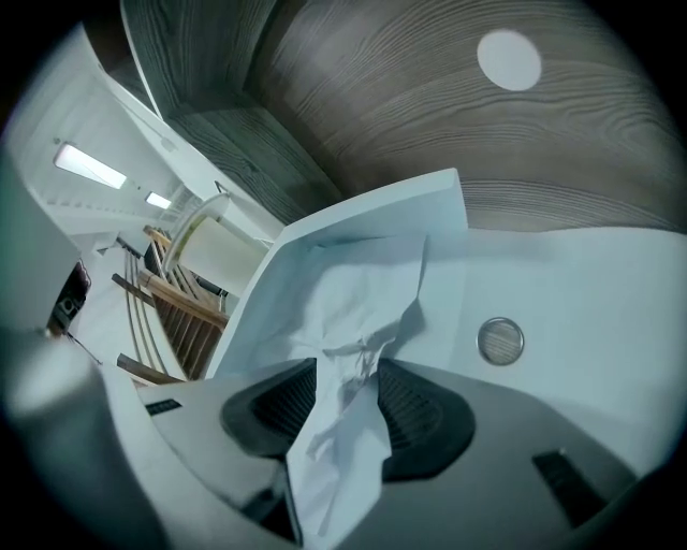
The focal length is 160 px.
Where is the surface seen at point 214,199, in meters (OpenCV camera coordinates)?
(-0.677, -0.408, 0.656)

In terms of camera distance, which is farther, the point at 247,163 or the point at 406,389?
the point at 247,163

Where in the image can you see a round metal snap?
(499, 341)

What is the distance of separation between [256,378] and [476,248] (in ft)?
0.55

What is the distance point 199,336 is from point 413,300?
2.98 meters

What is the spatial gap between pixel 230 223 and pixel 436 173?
1.79 metres

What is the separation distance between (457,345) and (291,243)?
0.18 metres

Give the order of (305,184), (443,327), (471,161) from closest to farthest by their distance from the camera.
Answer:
(443,327) → (471,161) → (305,184)

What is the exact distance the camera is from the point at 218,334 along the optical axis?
1.92 meters

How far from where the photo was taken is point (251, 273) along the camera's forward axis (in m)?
0.81

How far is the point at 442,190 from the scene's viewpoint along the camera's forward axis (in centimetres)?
7.6

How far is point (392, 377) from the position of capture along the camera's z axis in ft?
0.28

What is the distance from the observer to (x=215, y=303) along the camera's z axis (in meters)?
2.23

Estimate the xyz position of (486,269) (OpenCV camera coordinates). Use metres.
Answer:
(0.099, -0.006, 0.091)

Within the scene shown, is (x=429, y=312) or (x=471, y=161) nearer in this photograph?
(x=429, y=312)

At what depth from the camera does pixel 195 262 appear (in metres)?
0.62

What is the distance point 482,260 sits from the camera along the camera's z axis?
0.10m

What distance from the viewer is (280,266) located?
18.5cm
